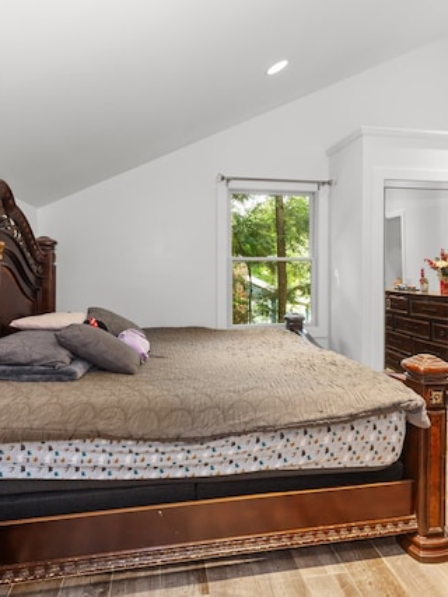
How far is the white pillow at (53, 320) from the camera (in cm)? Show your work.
Endpoints: (10, 327), (87, 316)
True size ≈ 40.3 cm
Apparent size = √((87 - 10)² + (327 - 316)²) = 78 px
Focal length ≈ 470 px
Depth = focal length × true size / apparent size = 470 × 40.3 / 78 = 242.8 cm
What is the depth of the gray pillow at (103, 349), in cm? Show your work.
Endpoints: (57, 330), (138, 372)
True size ≈ 40.5 cm
Apparent size = √((138 - 57)² + (372 - 330)²) = 91 px
Depth = focal length × true size / apparent size = 470 × 40.5 / 91 = 209.2 cm
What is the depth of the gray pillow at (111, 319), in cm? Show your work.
Endpoints: (92, 306), (141, 330)
True size ≈ 34.9 cm
Apparent size = √((141 - 92)² + (330 - 306)²) = 55 px
Depth = focal length × true size / apparent size = 470 × 34.9 / 55 = 298.2 cm
